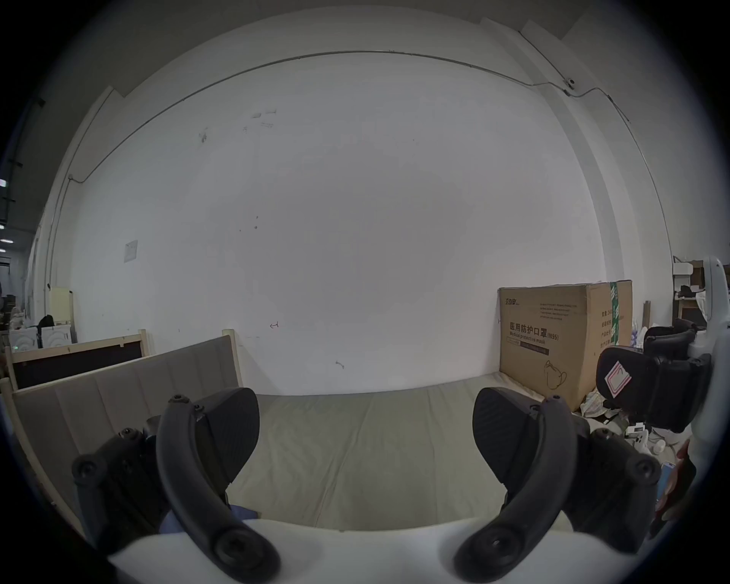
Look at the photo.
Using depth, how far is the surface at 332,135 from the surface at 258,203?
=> The distance is about 0.602 metres.
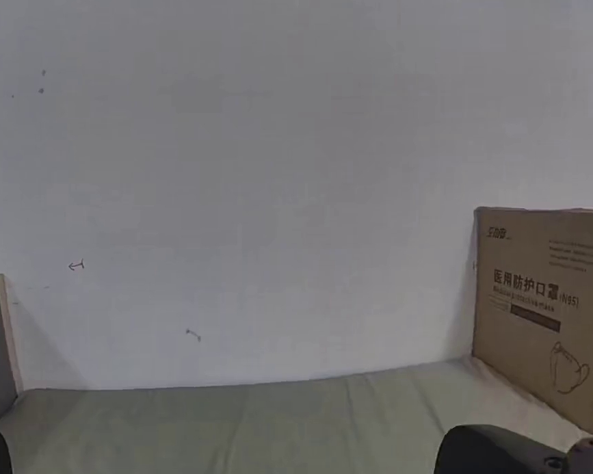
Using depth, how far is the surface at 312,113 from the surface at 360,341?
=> The distance is about 0.687 metres.
